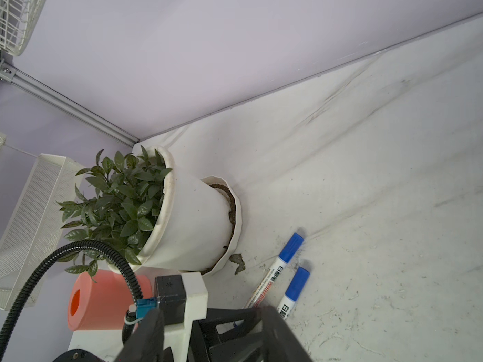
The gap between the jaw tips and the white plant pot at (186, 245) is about 21cm.
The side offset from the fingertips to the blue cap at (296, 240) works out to 11cm right.
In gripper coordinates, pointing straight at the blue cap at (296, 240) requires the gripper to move down.
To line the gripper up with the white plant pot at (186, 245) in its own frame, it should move 3cm left and 11cm down.
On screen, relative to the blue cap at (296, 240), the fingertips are lower.
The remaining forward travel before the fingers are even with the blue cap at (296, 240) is 16cm.
